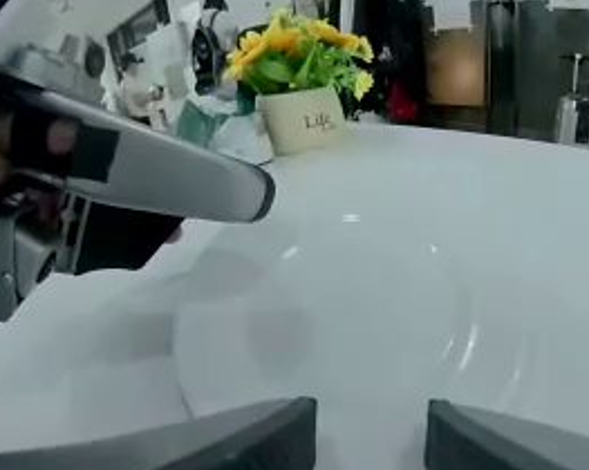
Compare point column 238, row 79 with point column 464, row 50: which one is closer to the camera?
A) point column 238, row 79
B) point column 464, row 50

A) point column 238, row 79

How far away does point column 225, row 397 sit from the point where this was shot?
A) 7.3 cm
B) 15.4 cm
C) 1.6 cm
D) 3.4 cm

B) 15.4 cm

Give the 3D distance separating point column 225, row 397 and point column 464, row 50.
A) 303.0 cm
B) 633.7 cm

A) 303.0 cm

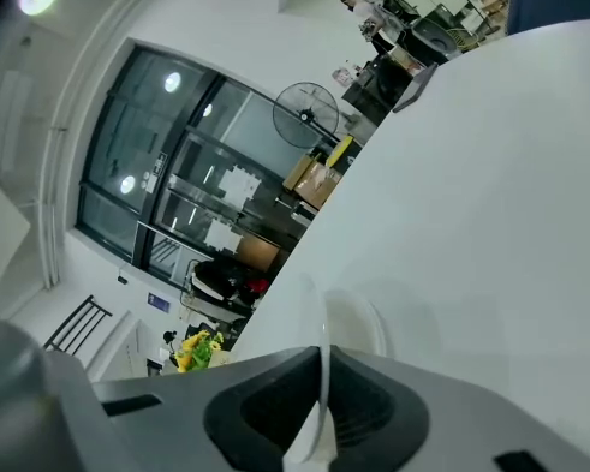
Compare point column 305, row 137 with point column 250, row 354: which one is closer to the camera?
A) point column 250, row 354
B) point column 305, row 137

A) point column 250, row 354

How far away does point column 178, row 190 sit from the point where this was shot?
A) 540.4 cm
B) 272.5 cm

B) 272.5 cm

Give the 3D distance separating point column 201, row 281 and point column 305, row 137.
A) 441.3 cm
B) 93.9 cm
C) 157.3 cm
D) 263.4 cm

D) 263.4 cm

